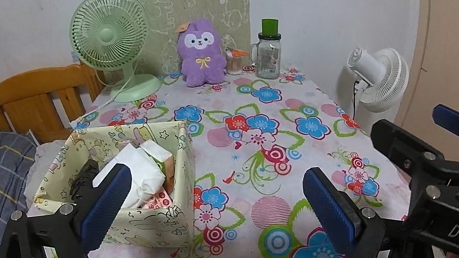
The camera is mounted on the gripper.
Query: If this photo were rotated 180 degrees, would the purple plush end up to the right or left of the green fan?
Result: Left
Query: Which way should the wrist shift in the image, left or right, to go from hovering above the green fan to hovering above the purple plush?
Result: Right
